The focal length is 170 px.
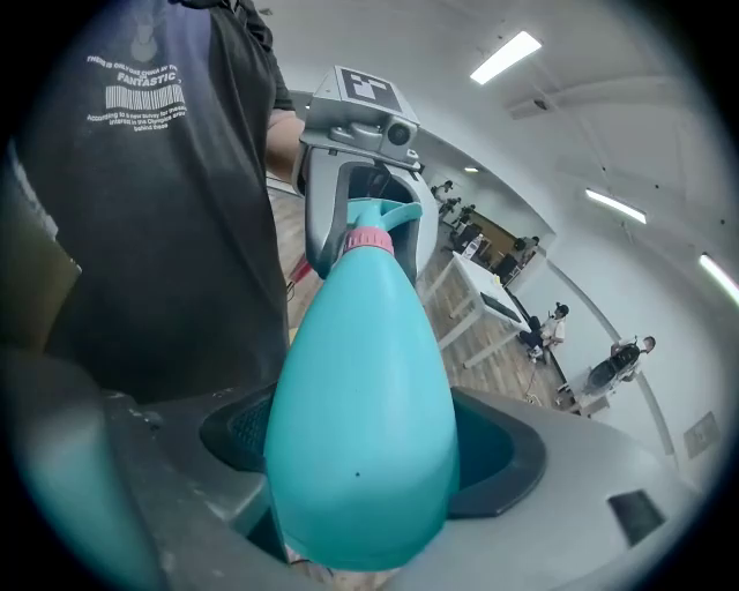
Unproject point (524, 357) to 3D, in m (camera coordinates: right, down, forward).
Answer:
(3.056, 1.214, 2.594)

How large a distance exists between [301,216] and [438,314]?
3.017 metres

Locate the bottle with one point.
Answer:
[363, 426]

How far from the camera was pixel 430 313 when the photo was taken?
2.425m

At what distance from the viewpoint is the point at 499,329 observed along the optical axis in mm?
2913

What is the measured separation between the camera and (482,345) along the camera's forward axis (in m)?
2.320

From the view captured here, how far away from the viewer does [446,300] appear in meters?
2.879

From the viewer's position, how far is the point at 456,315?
102.74 inches

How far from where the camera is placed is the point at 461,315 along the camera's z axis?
2687 mm

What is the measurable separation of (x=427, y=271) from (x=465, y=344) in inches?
64.35

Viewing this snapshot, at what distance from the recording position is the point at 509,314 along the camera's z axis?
125.0 cm

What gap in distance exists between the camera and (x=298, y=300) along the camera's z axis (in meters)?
1.681

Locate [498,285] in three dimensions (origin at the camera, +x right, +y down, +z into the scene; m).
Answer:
(1.461, -0.100, 1.677)
